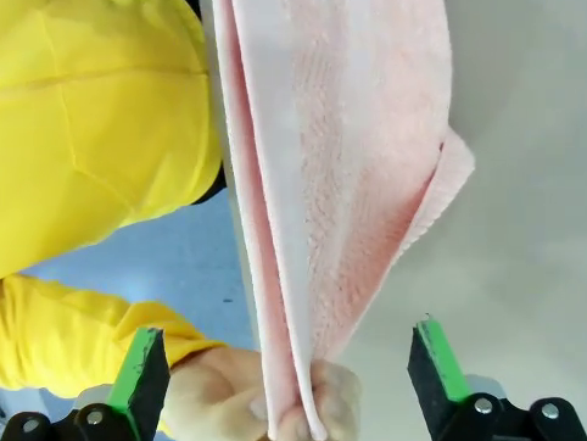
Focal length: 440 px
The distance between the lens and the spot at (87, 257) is 215.1 centimetres.
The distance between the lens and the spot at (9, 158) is 38.2 centimetres.
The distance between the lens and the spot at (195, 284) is 187.8 centimetres.
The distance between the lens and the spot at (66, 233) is 47.8 centimetres.
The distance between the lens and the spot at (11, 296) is 40.8 centimetres.
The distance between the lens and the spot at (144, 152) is 55.1 centimetres.
